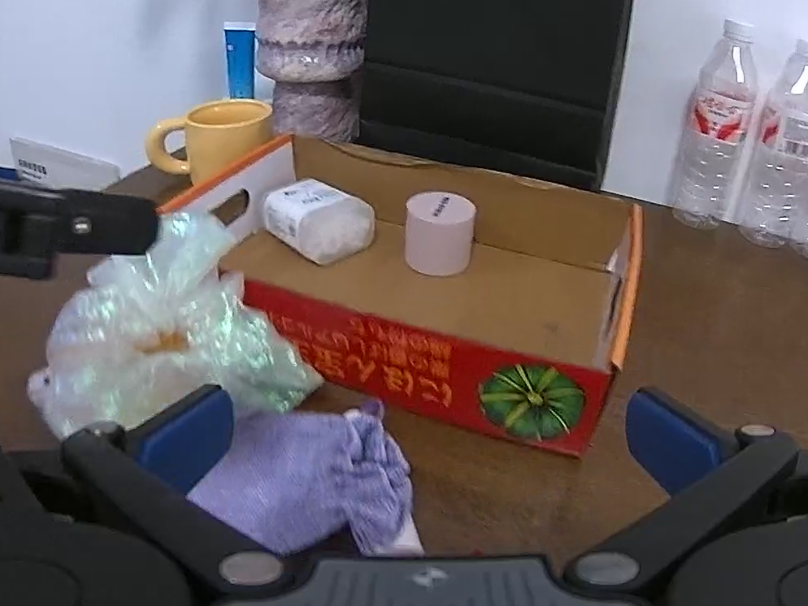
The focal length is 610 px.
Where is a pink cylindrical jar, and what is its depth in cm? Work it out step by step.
Position in the image: (439, 233)
Endpoints: (438, 276), (442, 192)
Apparent size = sqrt((442 - 438)^2 + (276 - 192)^2) = 84 px
Physical size: about 6.9 cm
Distance from the camera = focal length * physical size / apparent size = 610 * 6.9 / 84 = 50.1 cm
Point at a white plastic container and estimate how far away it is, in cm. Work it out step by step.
Position in the image: (319, 221)
Endpoints: (264, 199), (369, 244)
Apparent size = sqrt((369 - 264)^2 + (244 - 199)^2) = 114 px
Physical size: about 9.8 cm
Distance from the camera = focal length * physical size / apparent size = 610 * 9.8 / 114 = 52.4 cm
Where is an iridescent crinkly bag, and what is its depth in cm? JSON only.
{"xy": [164, 321], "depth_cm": 29.3}
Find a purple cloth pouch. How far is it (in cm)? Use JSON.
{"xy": [310, 475], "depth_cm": 28.8}
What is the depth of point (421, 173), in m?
0.532
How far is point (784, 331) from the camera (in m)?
0.455
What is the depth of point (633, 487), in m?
0.316
